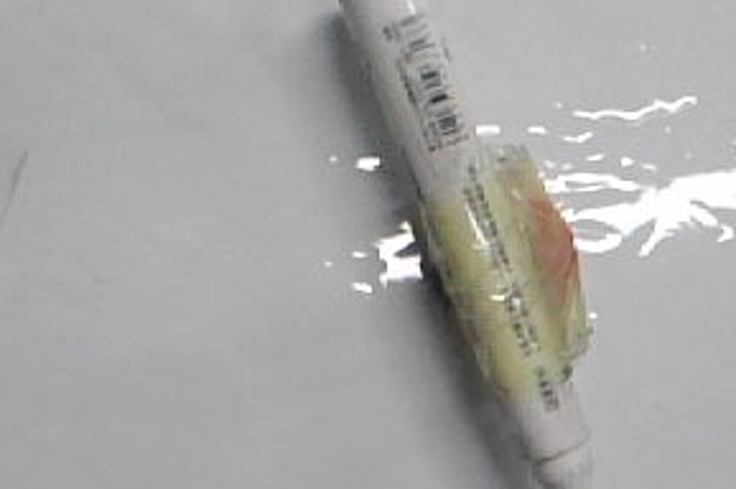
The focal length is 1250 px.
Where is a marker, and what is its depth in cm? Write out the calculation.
Position in the image: (495, 235)
Edges: (435, 269), (556, 214)
Size in the image = √((556 - 435)² + (269 - 214)²) = 133 px
Physical size ≈ 2.8 cm
Depth = focal length · physical size / size in the image = 1250 · 2.8 / 133 = 26.3 cm
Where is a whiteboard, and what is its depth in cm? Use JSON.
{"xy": [24, 306], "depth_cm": 25.9}
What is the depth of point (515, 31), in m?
0.264
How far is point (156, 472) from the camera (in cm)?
26.5
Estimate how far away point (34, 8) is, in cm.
25.4
